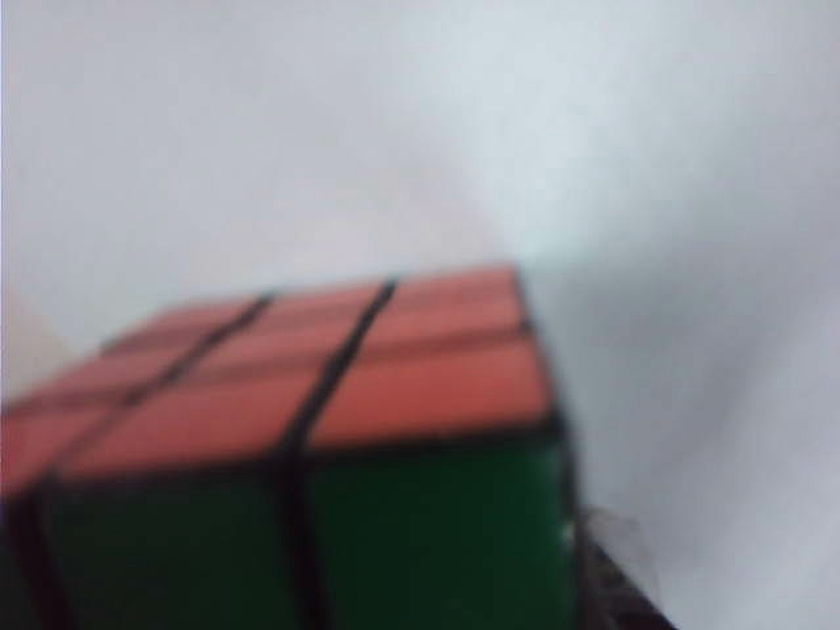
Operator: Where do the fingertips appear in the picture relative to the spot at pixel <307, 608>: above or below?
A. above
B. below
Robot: A.
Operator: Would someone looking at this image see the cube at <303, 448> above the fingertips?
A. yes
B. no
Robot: A.
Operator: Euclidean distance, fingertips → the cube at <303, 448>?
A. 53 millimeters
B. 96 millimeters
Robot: A.
